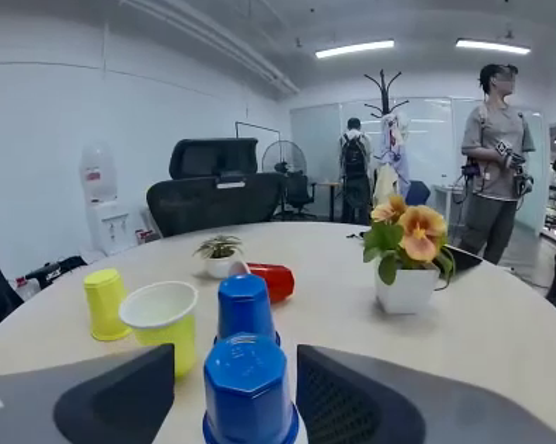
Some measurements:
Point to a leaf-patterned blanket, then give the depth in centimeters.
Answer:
can't see any leaf-patterned blanket
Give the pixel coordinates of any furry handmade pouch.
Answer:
not in this picture
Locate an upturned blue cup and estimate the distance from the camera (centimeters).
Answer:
(x=249, y=401), 8 cm
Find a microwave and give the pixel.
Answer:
not found
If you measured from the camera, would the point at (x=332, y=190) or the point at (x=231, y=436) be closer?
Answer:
point at (x=231, y=436)
